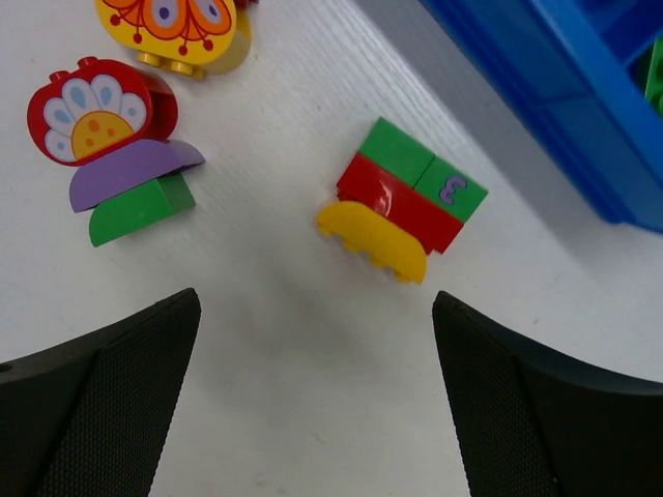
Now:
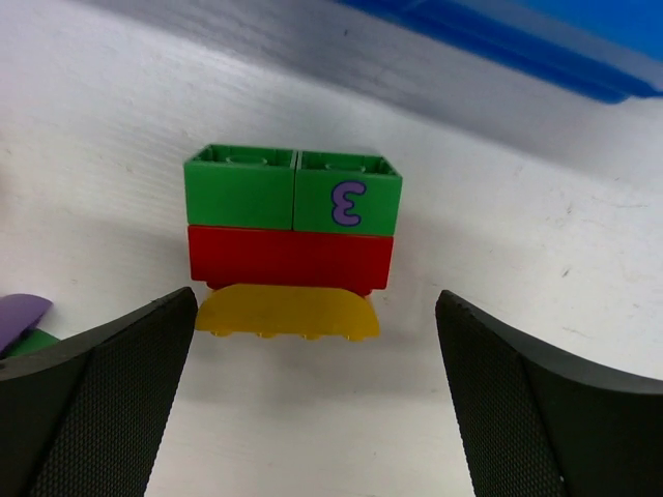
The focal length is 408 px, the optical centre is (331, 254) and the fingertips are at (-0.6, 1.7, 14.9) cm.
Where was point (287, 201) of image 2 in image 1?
[421, 170]
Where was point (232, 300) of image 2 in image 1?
[347, 213]
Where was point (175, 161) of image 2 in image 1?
[346, 120]
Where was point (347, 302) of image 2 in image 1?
[415, 251]
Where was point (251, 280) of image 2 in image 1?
[370, 204]
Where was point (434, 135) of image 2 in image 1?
[503, 187]
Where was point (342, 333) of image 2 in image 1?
[398, 271]
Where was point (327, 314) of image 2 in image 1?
[398, 251]
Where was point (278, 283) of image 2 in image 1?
[384, 215]
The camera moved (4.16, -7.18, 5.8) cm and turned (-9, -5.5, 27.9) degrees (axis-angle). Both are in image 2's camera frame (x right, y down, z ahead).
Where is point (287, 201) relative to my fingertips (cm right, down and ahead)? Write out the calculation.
Match in image 1: (421, 170)
Lens distortion: small
With the camera's turn undone = (421, 170) rotated by (9, 5.5, -27.9) degrees = (397, 55)
Shift in y = 55 - 201 = -146 px
Pixels from centre = 55 - 254 = -199 px
Depth = (focal length × move down - pixels from centre × move ahead) / shift = (408 × (-7.18) - (-199) × 5.8) / (-146) = (-2929.44 - (-1154.2)) / (-146) = -1775.24 / (-146) = 12.2 cm
Right of the camera = (x - centre x) × depth / focal length = (287 - 331) × 12.2 / 408 = -1.3 cm
Down from the camera = (y - centre y) × depth / focal length = (201 - 254) × 12.2 / 408 = -1.6 cm
Offset = (right, down, depth) - fingertips = (-1.3, -1.6, 12.2) - (-0.6, 1.7, 14.9) = (-0.7, -3.3, -2.7) cm
Between the fingers? no
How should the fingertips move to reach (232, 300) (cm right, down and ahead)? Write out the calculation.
Match in image 1: (347, 213)
Lens distortion: small
With the camera's turn undone = (347, 213) rotated by (9, 5.5, -27.9) degrees = (348, 136)
Shift in y = 136 - 300 = -164 px
Pixels from centre = 136 - 254 = -118 px
Depth = (focal length × move down - pixels from centre × move ahead) / shift = (408 × (-7.18) - (-118) × 5.8) / (-164) = (-2929.44 - (-684.4)) / (-164) = -2245.04 / (-164) = 13.7 cm
Right of the camera = (x - centre x) × depth / focal length = (232 - 331) × 13.7 / 408 = -3.3 cm
Down from the camera = (y - centre y) × depth / focal length = (300 - 254) × 13.7 / 408 = 1.5 cm
Offset = (right, down, depth) - fingertips = (-3.3, 1.5, 13.7) - (-0.6, 1.7, 14.9) = (-2.7, -0.2, -1.2) cm
Between the fingers? maybe
